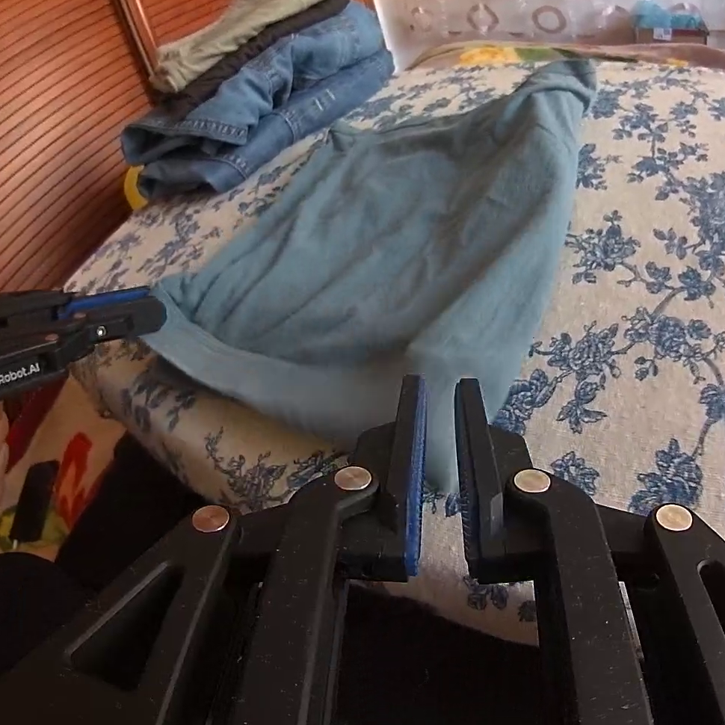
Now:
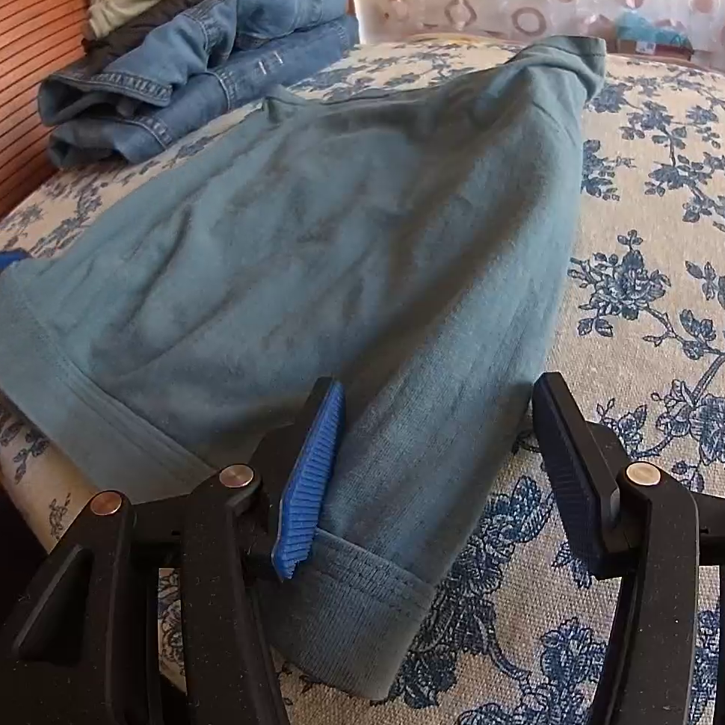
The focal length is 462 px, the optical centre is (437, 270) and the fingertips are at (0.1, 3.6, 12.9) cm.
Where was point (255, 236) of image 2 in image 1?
[343, 236]
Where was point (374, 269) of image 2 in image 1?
[433, 250]
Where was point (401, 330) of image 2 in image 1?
[455, 287]
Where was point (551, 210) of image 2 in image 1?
[553, 202]
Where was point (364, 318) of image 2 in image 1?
[430, 281]
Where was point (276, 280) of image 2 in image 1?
[364, 263]
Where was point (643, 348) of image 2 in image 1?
[617, 289]
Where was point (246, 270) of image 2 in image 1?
[341, 258]
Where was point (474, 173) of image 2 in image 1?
[498, 179]
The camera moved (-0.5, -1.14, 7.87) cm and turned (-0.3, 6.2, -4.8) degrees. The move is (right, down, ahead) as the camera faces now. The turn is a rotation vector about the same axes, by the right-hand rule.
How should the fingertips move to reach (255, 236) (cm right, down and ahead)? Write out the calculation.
In image 1: (343, 236)
Lens distortion: too large to triangulate
Depth by eye ≈ 18.3 cm
Right of the camera ≈ -7.6 cm
Down from the camera ≈ -1.4 cm
From the fingertips = (right, down, depth) − fingertips = (-7.6, -1.4, 18.3) − (0.1, 3.6, 12.9) = (-7.7, -5.0, 5.4) cm
Between the fingers? no
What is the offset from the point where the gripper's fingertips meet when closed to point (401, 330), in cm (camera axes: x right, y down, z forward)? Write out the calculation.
In image 1: (455, 287)
Lens distortion: small
Without the rotation = (455, 287) rotated by (0.3, -6.2, 4.8) degrees = (404, 284)
Shift in y = 284 − 330 = -46 px
Pixels from centre = 284 − 270 = 14 px
Depth = (focal length × move down − pixels from centre × move ahead) ÷ shift = (462 × (-1.14) − 14 × 7.87) ÷ (-46) = (-526.68 − 110.18) ÷ (-46) = -636.86 ÷ (-46) = 13.8 cm
Right of the camera = (x − centre x) × depth ÷ focal length = (401 − 437) × 13.8 ÷ 462 = -1.1 cm
Down from the camera = (y − centre y) × depth ÷ focal length = (330 − 270) × 13.8 ÷ 462 = 1.8 cm
From the fingertips = (right, down, depth) − fingertips = (-1.1, 1.8, 13.8) − (0.1, 3.6, 12.9) = (-1.2, -1.8, 0.9) cm
Between the fingers? maybe
